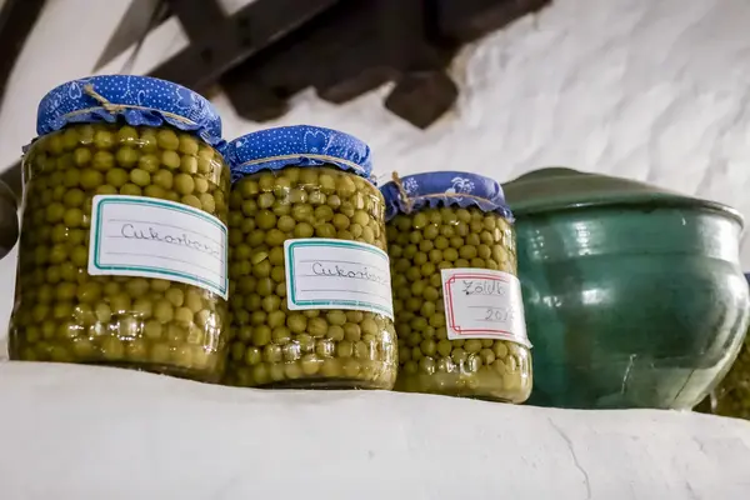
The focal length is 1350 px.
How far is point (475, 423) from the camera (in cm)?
70.2
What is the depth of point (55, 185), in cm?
67.2
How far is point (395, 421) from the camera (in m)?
0.67
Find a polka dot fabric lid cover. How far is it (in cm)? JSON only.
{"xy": [129, 105], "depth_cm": 68.2}
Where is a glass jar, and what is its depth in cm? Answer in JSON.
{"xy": [125, 231], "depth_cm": 65.2}
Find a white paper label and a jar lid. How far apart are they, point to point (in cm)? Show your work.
White paper label: at (158, 241), depth ~ 65.6 cm
Jar lid: at (590, 193), depth ~ 89.3 cm
Offset across the image ~ 25.0 cm
Depth offset = 89.3 - 65.6 = 23.7 cm
Distance = sqrt(offset across the image**2 + depth offset**2) = sqrt(25.0**2 + 23.7**2) = 34.4 cm
